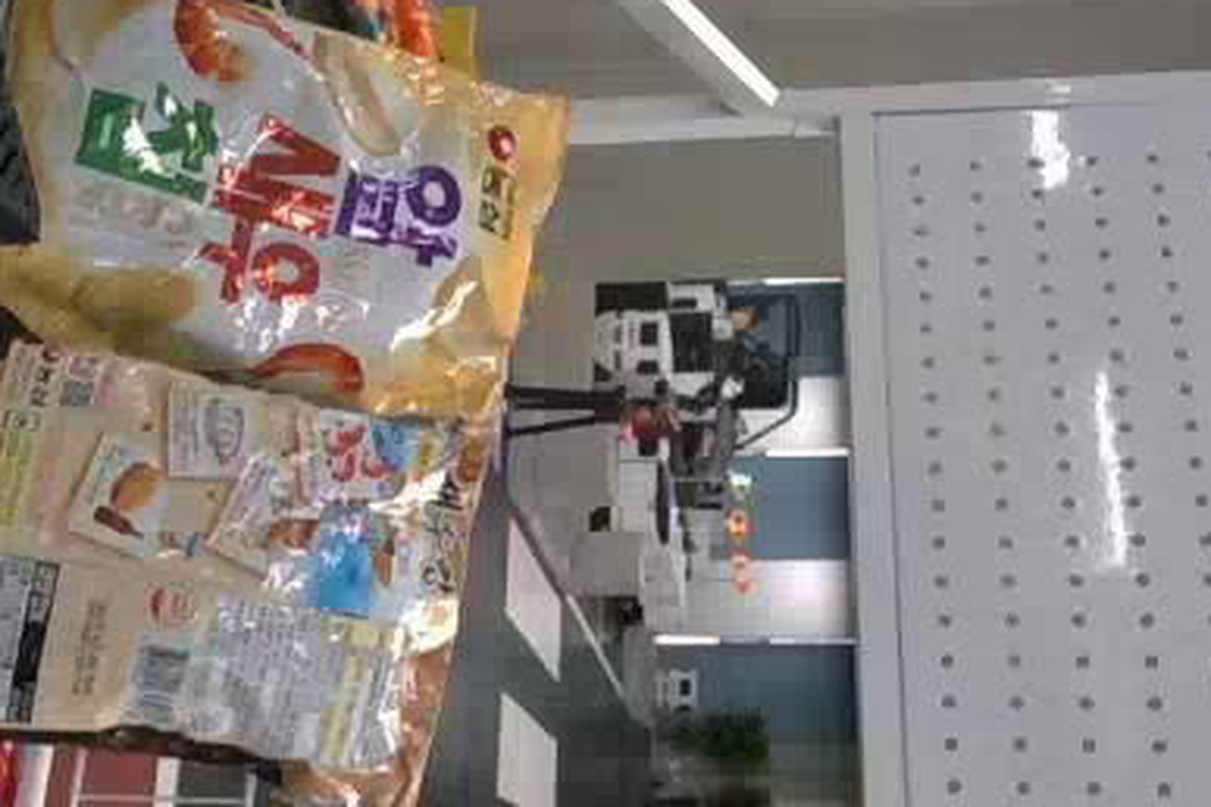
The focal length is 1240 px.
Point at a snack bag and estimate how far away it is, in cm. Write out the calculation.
Location: (286, 204)
Opposite edges: (209, 368), (300, 26)
Size in pixels = √((300 − 209)² + (368 − 26)²) = 354 px
Real size ≈ 15.1 cm
Distance = focal length × real size ÷ size in pixels = 1240 × 15.1 ÷ 354 = 52.9 cm
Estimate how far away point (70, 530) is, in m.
0.440
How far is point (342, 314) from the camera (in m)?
0.512
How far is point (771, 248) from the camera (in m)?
2.416
